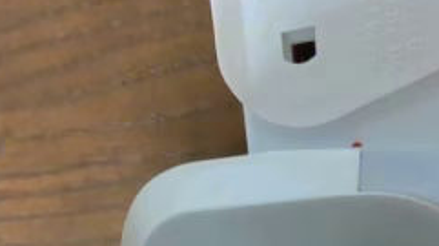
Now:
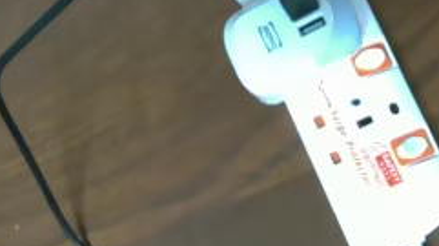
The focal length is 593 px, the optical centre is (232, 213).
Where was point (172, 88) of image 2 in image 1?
[55, 195]
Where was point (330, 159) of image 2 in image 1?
out of view
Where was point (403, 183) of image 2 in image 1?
out of view
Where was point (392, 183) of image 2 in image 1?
out of view
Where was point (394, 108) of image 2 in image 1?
out of view
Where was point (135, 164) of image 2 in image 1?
out of view
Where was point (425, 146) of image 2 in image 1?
out of view
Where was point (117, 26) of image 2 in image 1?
out of view
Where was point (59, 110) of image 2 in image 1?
out of view
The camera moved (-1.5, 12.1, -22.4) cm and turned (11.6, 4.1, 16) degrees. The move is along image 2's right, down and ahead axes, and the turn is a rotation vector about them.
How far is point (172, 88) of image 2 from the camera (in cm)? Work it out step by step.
Same point in image 1: (55, 195)
Lens distortion: small
Corrected for the turn = (55, 195) rotated by (-11.6, -4.1, -16) degrees = (23, 374)
Parallax in y = 374 - 88 = 286 px
Pixels from centre = 374 - 213 = 161 px
Depth = (focal length * move down - pixels from centre * move ahead) / parallax = (593 * 12.1 - 161 * (-22.4)) / 286 = (7175.3 - (-3606.4)) / 286 = 10781.7 / 286 = 37.7 cm
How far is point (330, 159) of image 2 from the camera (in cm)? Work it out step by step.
Same point in image 1: out of view, so can't triangulate
Estimated depth ≈ 32.9 cm
